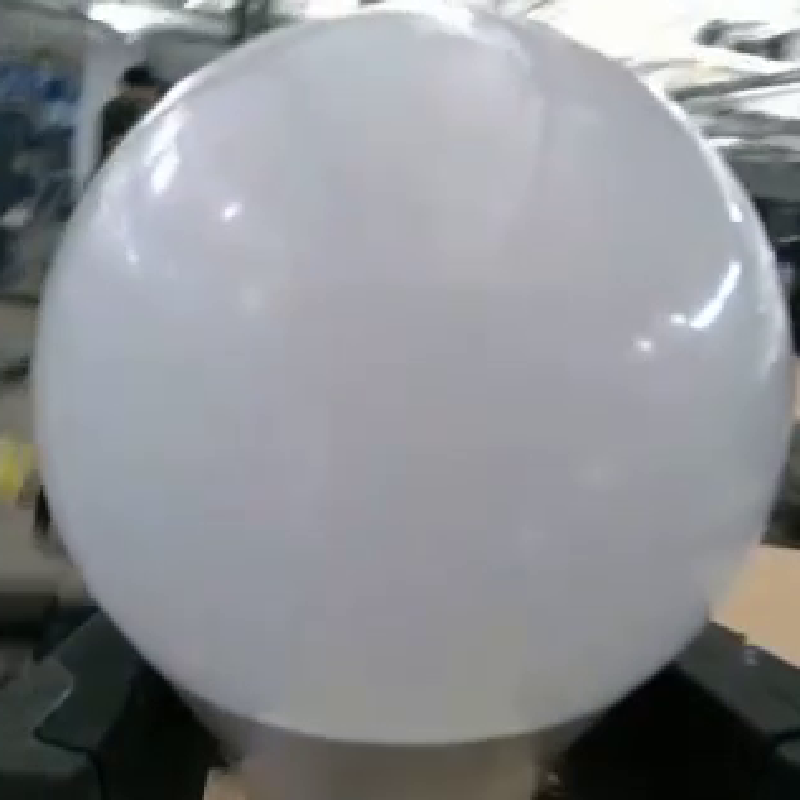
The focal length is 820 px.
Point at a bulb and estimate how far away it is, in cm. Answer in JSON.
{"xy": [412, 379], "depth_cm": 5.2}
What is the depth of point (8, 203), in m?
3.78
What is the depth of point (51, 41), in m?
4.20
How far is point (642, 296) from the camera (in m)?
0.05
